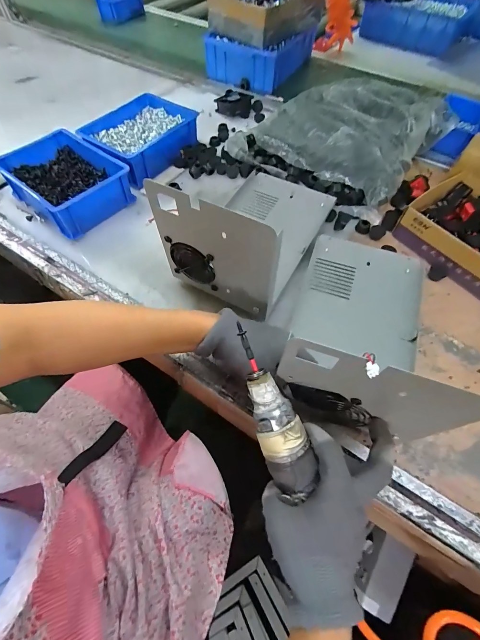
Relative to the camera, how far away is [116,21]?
111.5 centimetres

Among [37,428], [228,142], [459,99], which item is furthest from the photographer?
[459,99]

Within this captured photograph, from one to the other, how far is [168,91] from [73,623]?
39.74 inches

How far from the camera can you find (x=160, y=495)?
0.387m

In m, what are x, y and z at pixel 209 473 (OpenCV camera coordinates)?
(-0.040, 0.202, 0.396)

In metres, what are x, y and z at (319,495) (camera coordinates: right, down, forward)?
(0.065, 0.146, 0.252)

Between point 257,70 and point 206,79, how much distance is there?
0.148 metres

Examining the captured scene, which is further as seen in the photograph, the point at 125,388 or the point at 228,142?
the point at 228,142

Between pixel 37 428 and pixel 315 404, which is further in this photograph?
pixel 37 428

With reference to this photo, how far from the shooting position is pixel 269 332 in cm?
33.7

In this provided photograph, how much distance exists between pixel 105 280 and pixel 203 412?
38.5 centimetres

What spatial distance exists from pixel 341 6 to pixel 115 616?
142.0 cm

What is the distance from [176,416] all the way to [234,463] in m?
0.169

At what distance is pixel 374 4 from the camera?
946 millimetres

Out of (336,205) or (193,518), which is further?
(336,205)

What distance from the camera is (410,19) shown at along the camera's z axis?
0.930m

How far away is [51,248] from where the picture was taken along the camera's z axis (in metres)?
0.493

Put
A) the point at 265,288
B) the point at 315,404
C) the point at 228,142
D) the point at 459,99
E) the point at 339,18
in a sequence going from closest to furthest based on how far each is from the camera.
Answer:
the point at 315,404
the point at 265,288
the point at 228,142
the point at 459,99
the point at 339,18

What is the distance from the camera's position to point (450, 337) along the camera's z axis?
0.425 metres

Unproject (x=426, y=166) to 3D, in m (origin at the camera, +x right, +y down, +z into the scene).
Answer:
(0.376, -0.310, 0.632)

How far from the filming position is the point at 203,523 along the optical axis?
365 millimetres

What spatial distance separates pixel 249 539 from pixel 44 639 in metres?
0.434

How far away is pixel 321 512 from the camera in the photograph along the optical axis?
0.245 metres
